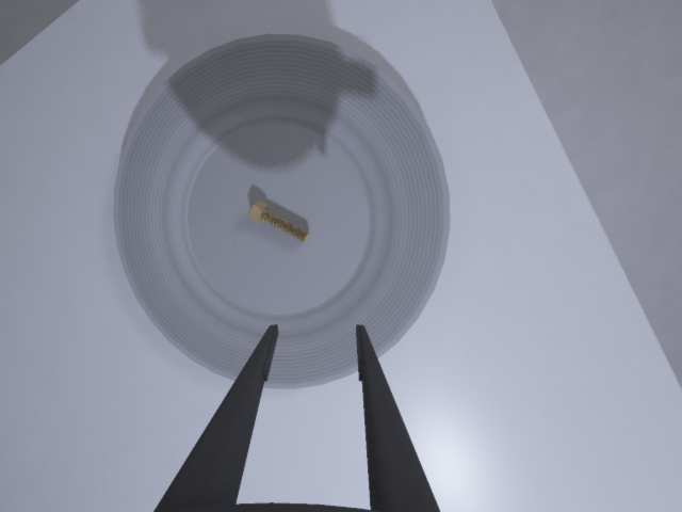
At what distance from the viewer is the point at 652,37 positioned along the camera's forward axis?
73.8 cm

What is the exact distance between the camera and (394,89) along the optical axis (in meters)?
0.167

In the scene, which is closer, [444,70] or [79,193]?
[444,70]

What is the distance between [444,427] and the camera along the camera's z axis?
0.198 metres

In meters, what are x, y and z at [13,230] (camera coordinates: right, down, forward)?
(-0.272, -0.021, 0.235)

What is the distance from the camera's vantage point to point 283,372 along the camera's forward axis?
0.642 ft

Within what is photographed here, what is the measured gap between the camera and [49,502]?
10.07 inches

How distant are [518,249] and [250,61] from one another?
20.8cm

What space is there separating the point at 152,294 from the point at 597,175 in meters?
1.056

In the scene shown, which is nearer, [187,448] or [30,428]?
[187,448]

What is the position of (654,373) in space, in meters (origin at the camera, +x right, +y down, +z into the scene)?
(0.195, 0.073, 0.176)

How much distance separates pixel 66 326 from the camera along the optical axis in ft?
0.773

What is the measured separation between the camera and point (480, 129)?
0.177 meters

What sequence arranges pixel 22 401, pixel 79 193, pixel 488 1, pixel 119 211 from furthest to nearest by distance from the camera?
pixel 22 401 > pixel 79 193 > pixel 119 211 > pixel 488 1

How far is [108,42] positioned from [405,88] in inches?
8.63

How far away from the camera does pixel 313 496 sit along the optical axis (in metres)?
0.217

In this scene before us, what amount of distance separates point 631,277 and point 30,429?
122.3cm

